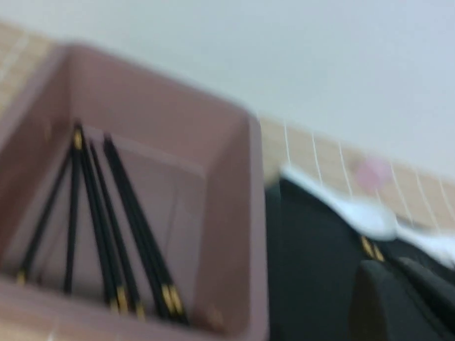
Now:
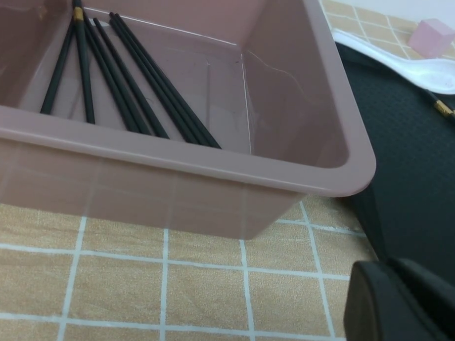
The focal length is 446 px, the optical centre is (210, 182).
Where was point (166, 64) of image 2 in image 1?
[142, 191]
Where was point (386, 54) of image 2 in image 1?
[326, 193]
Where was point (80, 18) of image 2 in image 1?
[78, 146]
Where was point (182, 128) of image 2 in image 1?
[143, 256]
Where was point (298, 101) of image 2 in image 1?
[233, 255]
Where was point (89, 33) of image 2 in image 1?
[84, 160]
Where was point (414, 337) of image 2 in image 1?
on the gripper
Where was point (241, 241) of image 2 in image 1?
out of view
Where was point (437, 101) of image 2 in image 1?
[362, 240]
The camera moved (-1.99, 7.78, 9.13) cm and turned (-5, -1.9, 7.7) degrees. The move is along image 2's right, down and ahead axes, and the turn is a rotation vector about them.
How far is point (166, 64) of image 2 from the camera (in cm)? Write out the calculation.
Same point in image 1: (142, 191)
Lens distortion: small
With the camera's turn undone = (142, 191) rotated by (5, 1.9, -7.7) degrees = (156, 160)
Parallax in y = 160 - 64 = 96 px
Pixels from centre = 160 - 182 = -22 px
Depth = (focal length * move down - pixels from centre * move ahead) / parallax = (446 * 7.78 - (-22) * 9.13) / 96 = (3469.88 - (-200.86)) / 96 = 3670.74 / 96 = 38.2 cm
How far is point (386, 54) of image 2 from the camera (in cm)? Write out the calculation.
Same point in image 1: (326, 193)
Lens distortion: small
With the camera's turn undone = (326, 193) rotated by (5, 1.9, -7.7) degrees = (340, 137)
Parallax in y = 137 - 54 = 83 px
Pixels from centre = 137 - 182 = -45 px
Depth = (focal length * move down - pixels from centre * move ahead) / parallax = (446 * 7.78 - (-45) * 9.13) / 83 = (3469.88 - (-410.85)) / 83 = 3880.73 / 83 = 46.8 cm
